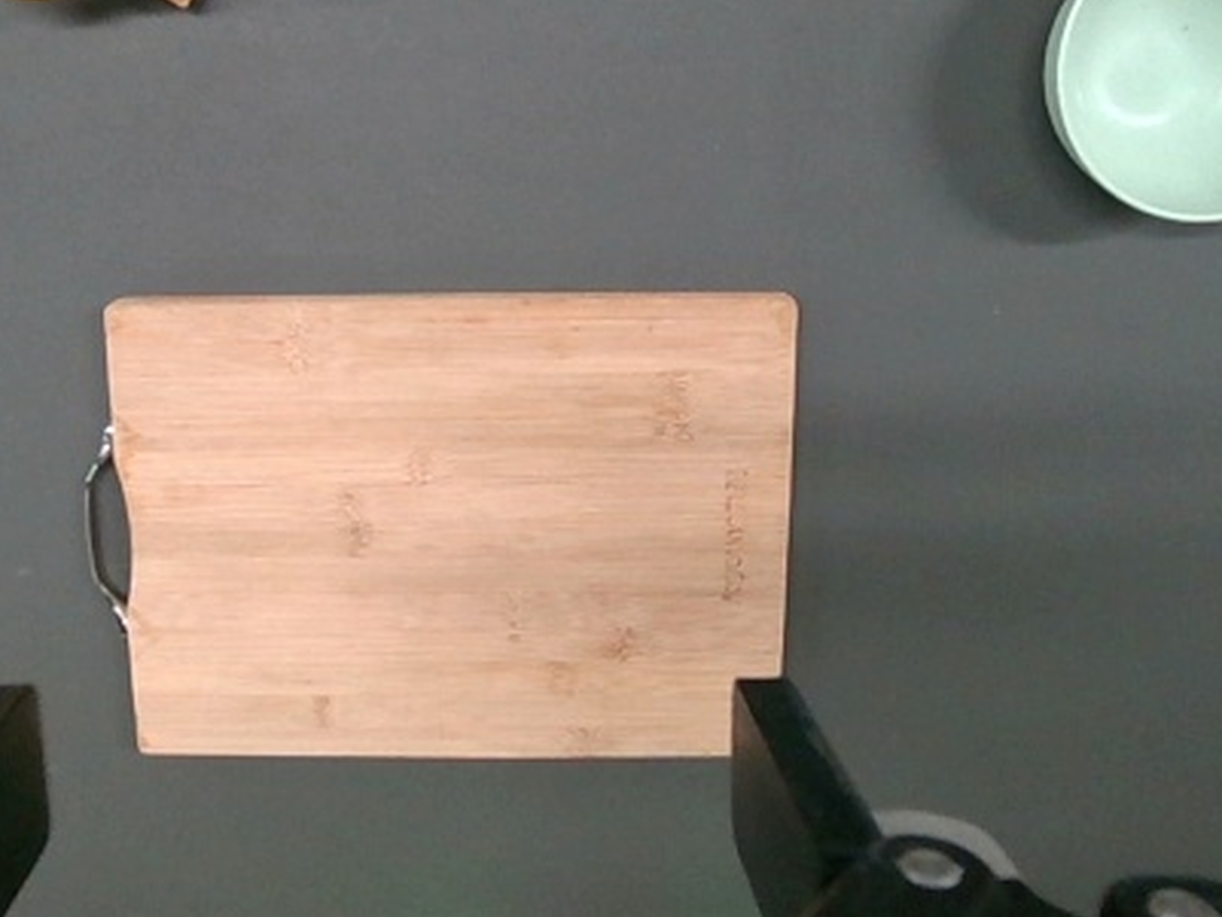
how wide the bamboo cutting board @ <479, 525> is? A rough figure will do. Reply in plain English.
=> That'd be about 323 mm.
How much distance lies between the bowl @ <1211, 53> and the bamboo cutting board @ <479, 525>, point to point? A rough figure will do. Reply in plain English.
=> Just about 406 mm.
